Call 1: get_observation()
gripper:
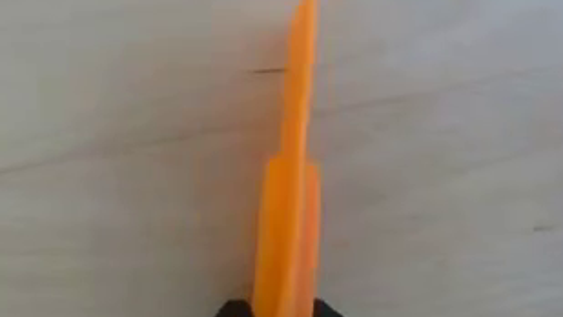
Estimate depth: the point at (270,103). ~4.1 inches.
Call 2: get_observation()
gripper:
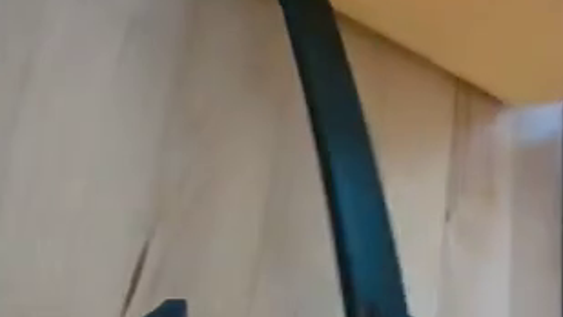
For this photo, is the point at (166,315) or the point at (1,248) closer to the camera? The point at (166,315).
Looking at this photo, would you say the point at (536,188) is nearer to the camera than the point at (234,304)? No.
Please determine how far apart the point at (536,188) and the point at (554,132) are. ~1.8 inches.
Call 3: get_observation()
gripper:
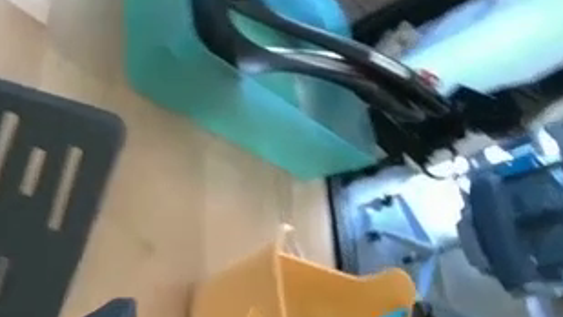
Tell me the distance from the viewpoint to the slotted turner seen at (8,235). ~9.8 inches.
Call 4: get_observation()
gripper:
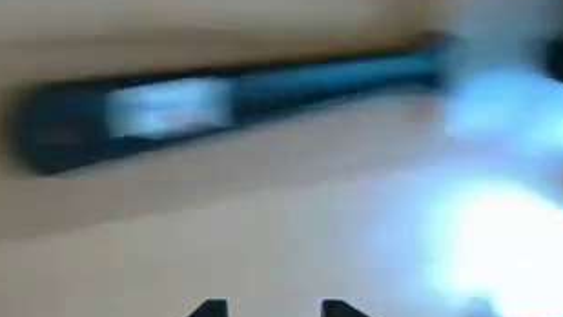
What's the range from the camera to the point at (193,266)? ~7.2 inches.
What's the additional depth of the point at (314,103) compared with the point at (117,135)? ~1.9 inches.
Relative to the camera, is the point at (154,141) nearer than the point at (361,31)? Yes.
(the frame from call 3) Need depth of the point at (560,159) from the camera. ~119.9 inches.
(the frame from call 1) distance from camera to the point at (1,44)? ~3.7 inches.
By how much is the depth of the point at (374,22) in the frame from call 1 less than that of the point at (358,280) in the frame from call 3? 14.1 inches.
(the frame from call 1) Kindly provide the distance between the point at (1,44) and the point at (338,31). ~2.2 inches.
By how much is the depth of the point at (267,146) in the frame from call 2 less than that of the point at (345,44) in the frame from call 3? 13.1 inches.
